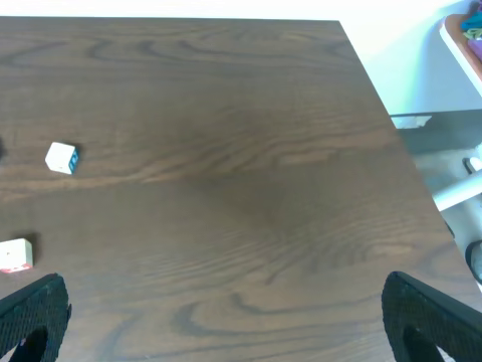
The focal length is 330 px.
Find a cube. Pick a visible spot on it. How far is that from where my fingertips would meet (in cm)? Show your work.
Where the fingertips would meet: at (219, 299), depth: about 9.5 cm
Cube: at (60, 159), depth: about 44.0 cm
Forward = object depth - fingertip depth = 44.0 - 9.5 = 34.5 cm
Right of the fingertips: about -21.6 cm
Down from the fingertips: about -6.2 cm
Straight-line distance = sqrt(forward^2 + right^2 + down^2) = sqrt(34.5^2 + (-21.6)^2 + (-6.2)^2) = 41.2 cm
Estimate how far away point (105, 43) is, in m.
0.580
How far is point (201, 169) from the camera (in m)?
0.510
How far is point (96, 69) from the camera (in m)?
0.553
